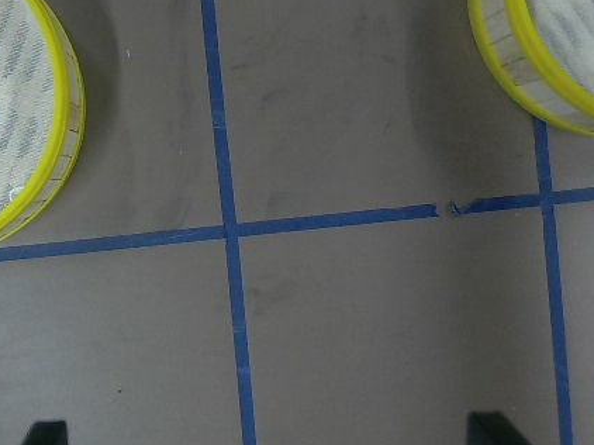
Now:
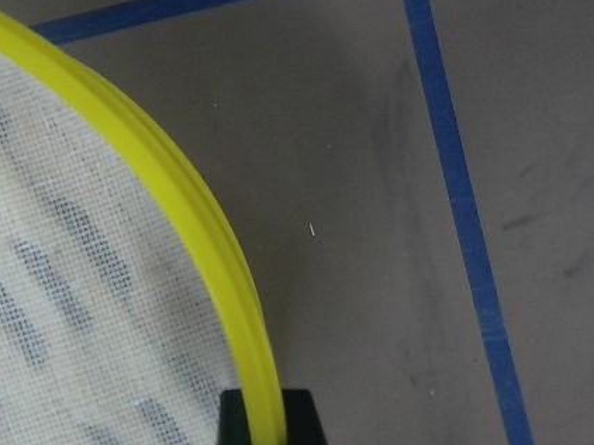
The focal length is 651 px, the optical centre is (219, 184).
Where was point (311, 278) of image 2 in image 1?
[124, 80]
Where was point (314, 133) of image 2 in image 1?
[136, 1]
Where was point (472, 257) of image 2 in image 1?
[212, 81]
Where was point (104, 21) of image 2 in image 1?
out of view
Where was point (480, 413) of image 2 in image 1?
[206, 167]
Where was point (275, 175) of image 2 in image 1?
[112, 21]
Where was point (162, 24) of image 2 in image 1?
out of view
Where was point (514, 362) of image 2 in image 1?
[228, 142]
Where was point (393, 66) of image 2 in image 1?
out of view
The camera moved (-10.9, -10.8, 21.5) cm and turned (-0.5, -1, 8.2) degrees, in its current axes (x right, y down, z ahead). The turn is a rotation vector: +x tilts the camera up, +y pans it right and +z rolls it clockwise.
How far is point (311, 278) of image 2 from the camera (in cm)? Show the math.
Same point in image 1: (124, 80)
Lens distortion: small
With the camera's turn undone = (124, 80) rotated by (0.5, 1, -8.2) degrees = (121, 88)
Shift in x = 121 - 311 = -190 px
Pixels from centre = 121 - 219 = -98 px
Depth = (focal length × move right - pixels from centre × move ahead) / shift = (651 × (-10.9) - (-98) × 21.5) / (-190) = (-7095.9 - (-2107)) / (-190) = -4988.9 / (-190) = 26.3 cm
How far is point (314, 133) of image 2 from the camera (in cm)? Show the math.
Same point in image 1: (136, 1)
Lens distortion: small
With the camera's turn undone = (136, 1) rotated by (0.5, 1, -8.2) degrees = (122, 8)
Shift in x = 122 - 314 = -192 px
Pixels from centre = 122 - 219 = -97 px
Depth = (focal length × move right - pixels from centre × move ahead) / shift = (651 × (-10.9) - (-97) × 21.5) / (-192) = (-7095.9 - (-2085.5)) / (-192) = -5010.4 / (-192) = 26.1 cm
